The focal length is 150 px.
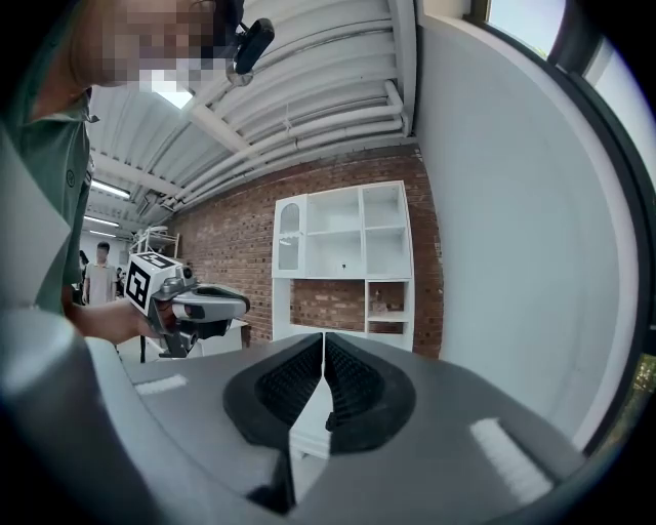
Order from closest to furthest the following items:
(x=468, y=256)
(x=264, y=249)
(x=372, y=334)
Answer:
(x=468, y=256) < (x=372, y=334) < (x=264, y=249)

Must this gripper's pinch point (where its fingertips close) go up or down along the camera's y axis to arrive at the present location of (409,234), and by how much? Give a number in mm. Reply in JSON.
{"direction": "up", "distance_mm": 225}

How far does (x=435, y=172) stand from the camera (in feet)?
3.320

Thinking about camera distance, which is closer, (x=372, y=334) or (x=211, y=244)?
(x=372, y=334)

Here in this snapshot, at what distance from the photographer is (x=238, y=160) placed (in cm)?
141.7

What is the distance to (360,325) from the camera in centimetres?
128.7

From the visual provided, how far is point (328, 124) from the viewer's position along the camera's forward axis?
1.068 metres

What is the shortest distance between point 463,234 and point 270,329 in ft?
6.222

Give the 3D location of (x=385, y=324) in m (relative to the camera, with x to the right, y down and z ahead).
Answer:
(0.468, 0.525, 1.181)

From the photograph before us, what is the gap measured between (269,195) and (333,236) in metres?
1.110

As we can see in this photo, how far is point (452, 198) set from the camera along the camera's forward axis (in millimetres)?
819

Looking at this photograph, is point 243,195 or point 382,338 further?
point 243,195

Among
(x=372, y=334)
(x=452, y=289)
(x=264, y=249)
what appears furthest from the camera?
(x=264, y=249)

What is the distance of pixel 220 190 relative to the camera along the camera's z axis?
1.973m

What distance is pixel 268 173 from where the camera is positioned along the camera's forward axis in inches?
70.04

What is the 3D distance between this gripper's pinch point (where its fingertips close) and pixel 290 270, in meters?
1.091

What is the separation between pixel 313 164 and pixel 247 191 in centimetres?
97.8

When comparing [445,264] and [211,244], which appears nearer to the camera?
[445,264]

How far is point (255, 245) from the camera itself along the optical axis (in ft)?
5.620

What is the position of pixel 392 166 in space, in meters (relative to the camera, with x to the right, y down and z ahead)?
(0.611, -0.917, 1.309)

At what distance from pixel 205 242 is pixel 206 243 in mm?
38

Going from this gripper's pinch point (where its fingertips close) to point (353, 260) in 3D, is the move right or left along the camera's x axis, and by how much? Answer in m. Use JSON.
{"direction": "right", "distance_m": 0.207}

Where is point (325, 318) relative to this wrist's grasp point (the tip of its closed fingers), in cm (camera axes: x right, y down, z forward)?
(-2.8, 48.1, 127.9)

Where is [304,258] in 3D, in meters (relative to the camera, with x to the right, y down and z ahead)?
(-0.178, -0.015, 1.124)

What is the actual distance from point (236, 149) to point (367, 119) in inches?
59.11

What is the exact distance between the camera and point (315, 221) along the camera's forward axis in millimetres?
1300

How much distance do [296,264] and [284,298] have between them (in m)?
0.400
